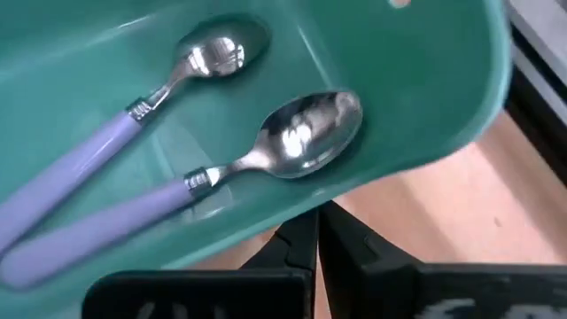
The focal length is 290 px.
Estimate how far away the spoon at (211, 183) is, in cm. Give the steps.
Actual span ~ 16.0 cm
Opposite edges: (17, 287), (360, 105)
Apparent span = sqrt((360 - 17)**2 + (287 - 105)**2) = 388 px
Depth = focal length * actual span / apparent span = 290 * 16.0 / 388 = 12.0 cm
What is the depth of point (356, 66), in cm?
13.2
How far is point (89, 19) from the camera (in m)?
0.140
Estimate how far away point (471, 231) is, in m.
0.135
